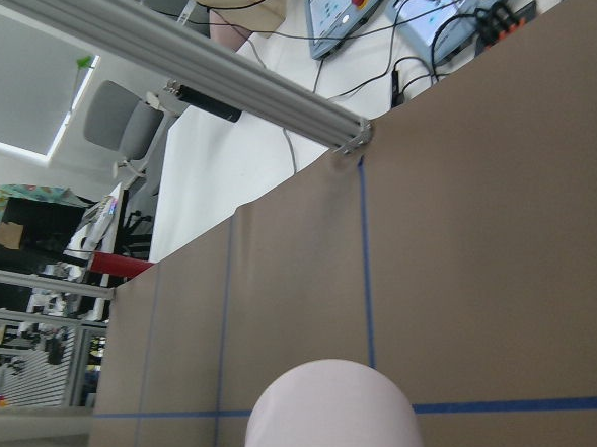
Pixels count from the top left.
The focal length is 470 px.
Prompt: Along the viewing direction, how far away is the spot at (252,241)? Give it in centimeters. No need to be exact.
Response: 91 centimeters

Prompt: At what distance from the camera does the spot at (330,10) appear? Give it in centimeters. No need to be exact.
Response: 105 centimeters

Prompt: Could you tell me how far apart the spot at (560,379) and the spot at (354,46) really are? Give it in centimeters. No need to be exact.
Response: 77 centimeters

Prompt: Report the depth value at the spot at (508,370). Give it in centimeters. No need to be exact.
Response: 45 centimeters

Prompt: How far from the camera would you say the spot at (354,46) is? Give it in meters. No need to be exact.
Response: 0.98 meters

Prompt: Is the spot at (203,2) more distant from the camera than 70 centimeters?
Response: yes

